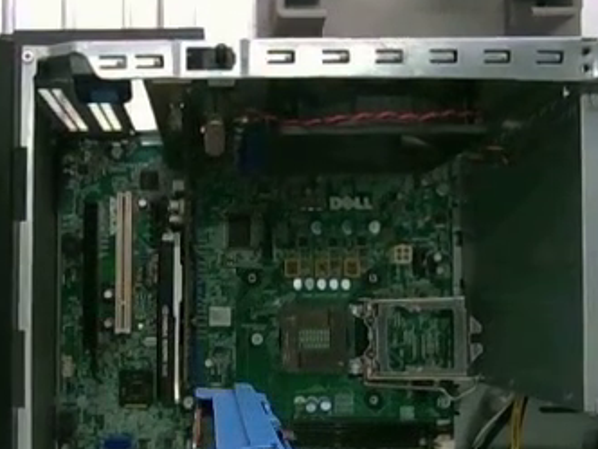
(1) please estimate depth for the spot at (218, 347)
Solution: 434 mm or so.
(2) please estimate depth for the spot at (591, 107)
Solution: 327 mm or so.
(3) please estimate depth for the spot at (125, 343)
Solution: 427 mm or so.
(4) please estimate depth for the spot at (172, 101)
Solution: 364 mm or so.
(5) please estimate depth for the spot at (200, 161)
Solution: 444 mm or so.
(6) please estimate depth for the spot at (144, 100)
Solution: 377 mm or so.
